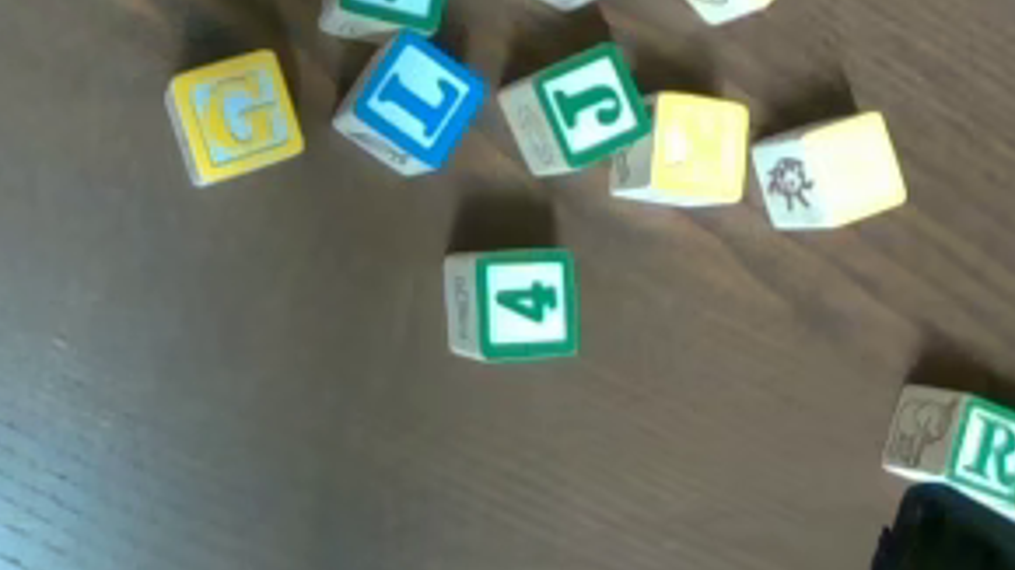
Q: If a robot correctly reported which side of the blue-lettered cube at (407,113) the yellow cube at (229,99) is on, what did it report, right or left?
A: Left
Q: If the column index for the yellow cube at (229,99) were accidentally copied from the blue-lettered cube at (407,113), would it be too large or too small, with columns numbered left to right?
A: Too large
